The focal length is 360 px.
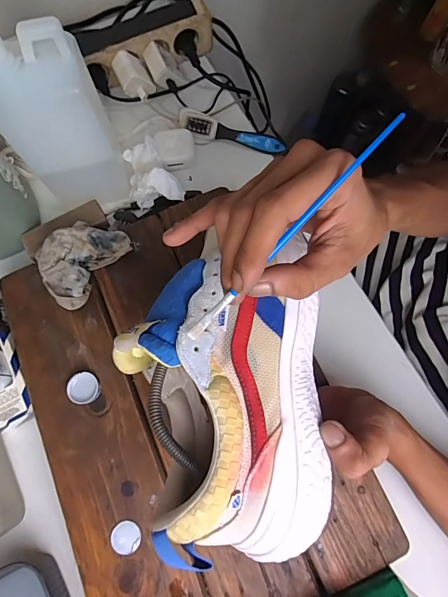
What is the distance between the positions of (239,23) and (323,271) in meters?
0.860

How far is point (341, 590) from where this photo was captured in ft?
1.055

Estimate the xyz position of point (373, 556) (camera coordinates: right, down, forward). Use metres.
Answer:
(0.137, 0.235, 0.330)

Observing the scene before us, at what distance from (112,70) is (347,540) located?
61.3 centimetres

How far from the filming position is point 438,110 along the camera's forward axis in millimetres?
723

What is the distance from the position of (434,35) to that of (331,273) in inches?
32.64

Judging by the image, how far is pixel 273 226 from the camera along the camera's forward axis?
7.33 inches

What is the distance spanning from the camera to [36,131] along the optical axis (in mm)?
340

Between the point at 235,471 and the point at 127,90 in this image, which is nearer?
the point at 235,471

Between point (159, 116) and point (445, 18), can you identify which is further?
point (445, 18)

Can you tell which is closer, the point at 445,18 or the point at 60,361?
the point at 60,361

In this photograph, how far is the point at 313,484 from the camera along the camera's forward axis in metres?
0.233

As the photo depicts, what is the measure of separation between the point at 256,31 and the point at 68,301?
2.670ft

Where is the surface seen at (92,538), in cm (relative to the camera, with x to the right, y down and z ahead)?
(-12.2, 22.2, 33.4)

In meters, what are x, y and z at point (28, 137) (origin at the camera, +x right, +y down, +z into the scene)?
(-0.184, -0.152, 0.340)

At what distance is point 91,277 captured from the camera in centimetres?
39.9

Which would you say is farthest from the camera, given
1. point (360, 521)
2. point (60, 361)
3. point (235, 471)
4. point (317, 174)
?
point (60, 361)

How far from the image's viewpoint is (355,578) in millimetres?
324

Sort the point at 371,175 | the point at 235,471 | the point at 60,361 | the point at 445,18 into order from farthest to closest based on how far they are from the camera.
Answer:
the point at 371,175
the point at 445,18
the point at 60,361
the point at 235,471

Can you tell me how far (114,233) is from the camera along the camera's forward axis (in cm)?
39.5

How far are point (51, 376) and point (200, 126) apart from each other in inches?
13.80

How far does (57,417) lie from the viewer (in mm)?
362

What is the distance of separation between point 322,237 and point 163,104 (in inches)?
15.82
